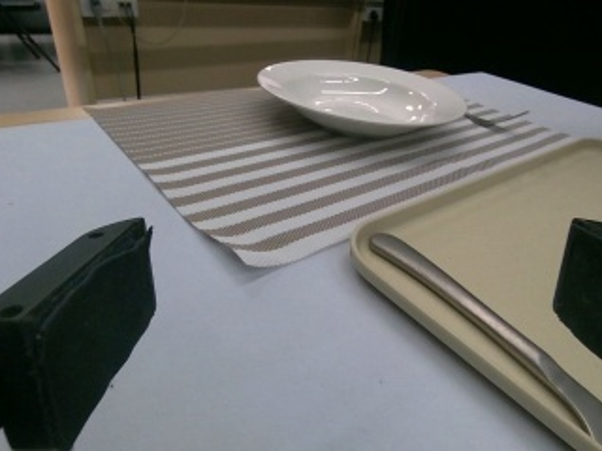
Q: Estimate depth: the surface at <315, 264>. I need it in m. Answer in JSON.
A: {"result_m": 0.23}
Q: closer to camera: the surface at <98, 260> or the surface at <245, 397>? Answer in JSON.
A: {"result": "surface at <98, 260>"}
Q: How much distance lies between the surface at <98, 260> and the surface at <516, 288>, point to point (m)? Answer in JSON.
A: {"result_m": 0.22}
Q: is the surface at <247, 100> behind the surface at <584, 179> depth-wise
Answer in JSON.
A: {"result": true}
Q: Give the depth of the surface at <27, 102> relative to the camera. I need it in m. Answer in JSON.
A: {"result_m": 2.25}
